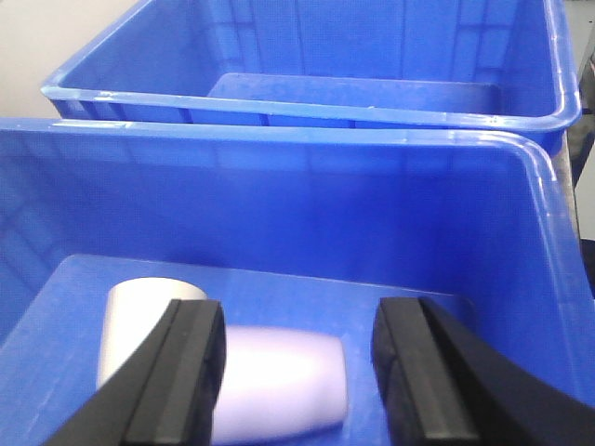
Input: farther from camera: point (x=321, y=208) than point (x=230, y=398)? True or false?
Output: true
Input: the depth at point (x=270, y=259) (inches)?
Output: 16.3 inches
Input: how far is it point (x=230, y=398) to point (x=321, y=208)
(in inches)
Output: 5.8 inches
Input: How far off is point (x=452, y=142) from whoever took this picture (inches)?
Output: 11.4 inches
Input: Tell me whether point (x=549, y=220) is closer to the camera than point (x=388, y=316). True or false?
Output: false
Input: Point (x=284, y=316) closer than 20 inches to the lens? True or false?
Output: true
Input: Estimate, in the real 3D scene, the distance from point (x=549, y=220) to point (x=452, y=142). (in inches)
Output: 3.0 inches
